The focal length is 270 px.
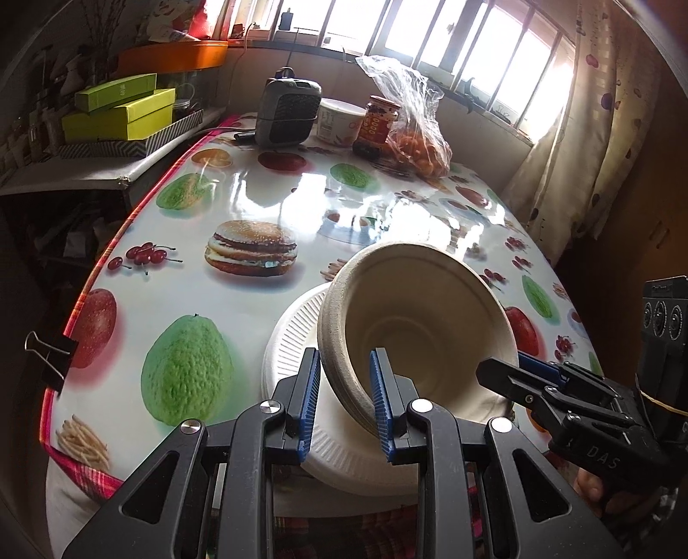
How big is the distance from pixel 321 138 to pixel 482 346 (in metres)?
0.53

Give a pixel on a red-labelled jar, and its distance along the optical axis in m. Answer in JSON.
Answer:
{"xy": [379, 125], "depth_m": 0.445}

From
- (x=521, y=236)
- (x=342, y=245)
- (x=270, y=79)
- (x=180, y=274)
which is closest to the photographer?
(x=180, y=274)

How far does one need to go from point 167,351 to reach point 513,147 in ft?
3.46

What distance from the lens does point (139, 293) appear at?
18.4 centimetres

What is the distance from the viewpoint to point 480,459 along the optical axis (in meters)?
0.06

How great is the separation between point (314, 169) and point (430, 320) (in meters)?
0.33

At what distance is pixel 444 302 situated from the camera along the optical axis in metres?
0.18

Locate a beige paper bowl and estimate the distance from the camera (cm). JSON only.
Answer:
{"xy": [425, 326], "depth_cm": 18.7}

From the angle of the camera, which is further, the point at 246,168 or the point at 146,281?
the point at 246,168

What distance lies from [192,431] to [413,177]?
22.16 inches

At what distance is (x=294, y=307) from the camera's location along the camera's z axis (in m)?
0.19

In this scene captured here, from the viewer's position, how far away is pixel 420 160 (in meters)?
0.51

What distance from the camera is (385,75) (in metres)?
0.44

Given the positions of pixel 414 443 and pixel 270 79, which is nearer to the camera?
pixel 414 443

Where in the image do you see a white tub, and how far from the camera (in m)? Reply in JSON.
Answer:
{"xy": [339, 120], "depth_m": 0.465}

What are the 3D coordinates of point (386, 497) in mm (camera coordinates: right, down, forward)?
(31, 146, 141)

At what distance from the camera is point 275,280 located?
0.24 meters

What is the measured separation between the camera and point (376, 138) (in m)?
0.47

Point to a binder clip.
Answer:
[47,352]

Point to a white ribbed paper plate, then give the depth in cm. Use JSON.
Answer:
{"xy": [292, 339], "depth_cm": 17.8}

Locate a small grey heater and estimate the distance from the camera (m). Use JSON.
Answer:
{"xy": [288, 107], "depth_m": 0.362}

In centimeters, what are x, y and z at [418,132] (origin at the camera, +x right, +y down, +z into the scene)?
(16.8, -34.5, 49.4)
